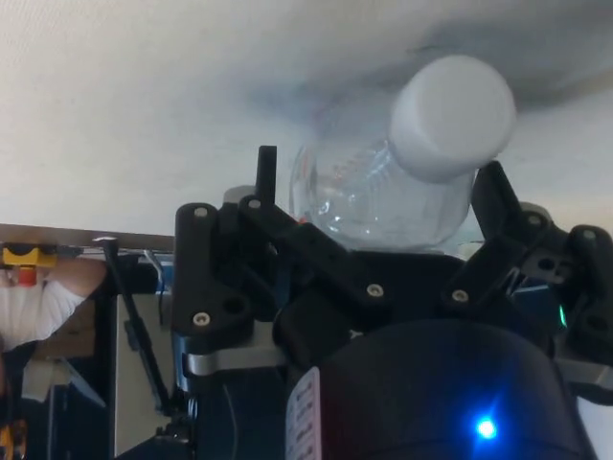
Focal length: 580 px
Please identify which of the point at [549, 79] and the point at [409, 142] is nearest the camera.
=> The point at [409, 142], it seems.
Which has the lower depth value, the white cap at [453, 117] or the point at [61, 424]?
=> Looks like the white cap at [453, 117].
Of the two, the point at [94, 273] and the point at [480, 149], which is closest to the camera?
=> The point at [480, 149] is closer to the camera.
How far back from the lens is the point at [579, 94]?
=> 0.231 m.
